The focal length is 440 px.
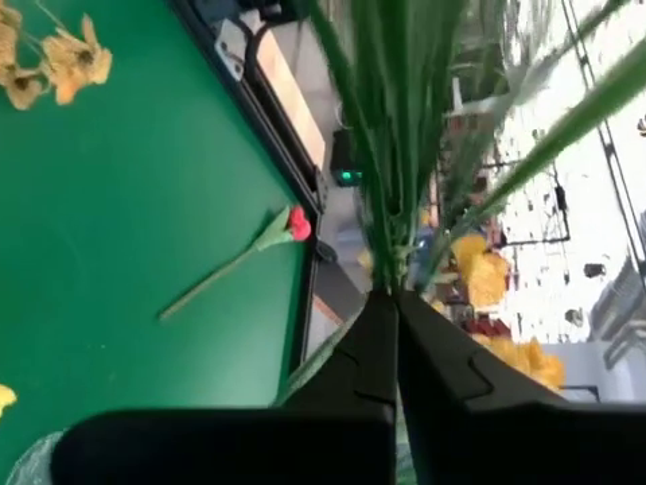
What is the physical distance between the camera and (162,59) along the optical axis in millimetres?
405

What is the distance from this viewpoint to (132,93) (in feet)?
1.202

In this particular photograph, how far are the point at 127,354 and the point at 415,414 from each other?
0.313 m

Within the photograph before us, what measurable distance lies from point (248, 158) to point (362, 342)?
19.76 inches

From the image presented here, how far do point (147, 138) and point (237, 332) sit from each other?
0.745 ft

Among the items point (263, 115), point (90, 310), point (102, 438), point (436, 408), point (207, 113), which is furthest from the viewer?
point (263, 115)

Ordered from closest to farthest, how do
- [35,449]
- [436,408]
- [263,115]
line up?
[436,408] < [35,449] < [263,115]

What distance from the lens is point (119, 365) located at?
1.077ft

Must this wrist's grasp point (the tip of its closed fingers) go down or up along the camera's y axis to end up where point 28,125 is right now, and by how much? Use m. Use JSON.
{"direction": "up", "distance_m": 0.091}

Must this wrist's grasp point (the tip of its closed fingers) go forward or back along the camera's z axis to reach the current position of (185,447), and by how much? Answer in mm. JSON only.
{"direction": "back", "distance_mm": 74}

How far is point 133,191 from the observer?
1.175ft

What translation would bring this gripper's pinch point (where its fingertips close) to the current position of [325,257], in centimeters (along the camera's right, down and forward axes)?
(-1.1, 0.8, 61.8)

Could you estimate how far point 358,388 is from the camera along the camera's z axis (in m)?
0.060

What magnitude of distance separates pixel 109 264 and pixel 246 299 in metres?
0.207

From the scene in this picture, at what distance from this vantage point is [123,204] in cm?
34.6

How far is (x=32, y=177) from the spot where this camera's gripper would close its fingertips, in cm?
26.6

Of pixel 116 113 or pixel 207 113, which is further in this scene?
pixel 207 113

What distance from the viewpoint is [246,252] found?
524 millimetres

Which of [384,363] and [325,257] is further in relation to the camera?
[325,257]

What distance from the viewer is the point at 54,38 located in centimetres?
21.0

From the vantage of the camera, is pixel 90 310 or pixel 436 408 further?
pixel 90 310

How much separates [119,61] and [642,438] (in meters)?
0.407

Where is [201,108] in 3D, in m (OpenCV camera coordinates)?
(-0.127, -0.140, 0.460)

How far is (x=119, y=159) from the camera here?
346 millimetres

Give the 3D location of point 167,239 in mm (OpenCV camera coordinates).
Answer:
(-138, -3, 392)

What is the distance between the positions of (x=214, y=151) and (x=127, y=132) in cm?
12.8

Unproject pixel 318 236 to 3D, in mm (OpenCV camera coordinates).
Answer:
(-7, -10, 709)
